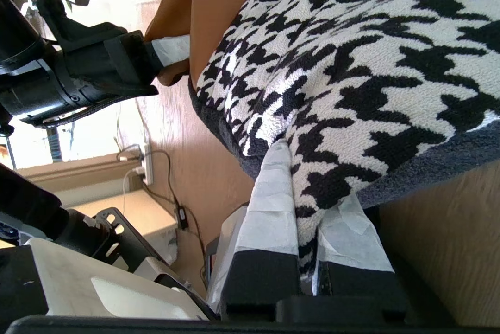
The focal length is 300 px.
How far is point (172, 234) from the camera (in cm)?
132.7
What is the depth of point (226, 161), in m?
0.984
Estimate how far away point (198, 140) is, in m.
1.090
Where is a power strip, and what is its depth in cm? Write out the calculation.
Position in the image: (146, 147)
Edges: (145, 143), (149, 185)
Size in pixels = sqrt((149 - 145)**2 + (185 - 143)**2) = 42 px
Real size ~ 20.6 cm
Depth = focal length * real size / size in pixels = 300 * 20.6 / 42 = 147.1 cm
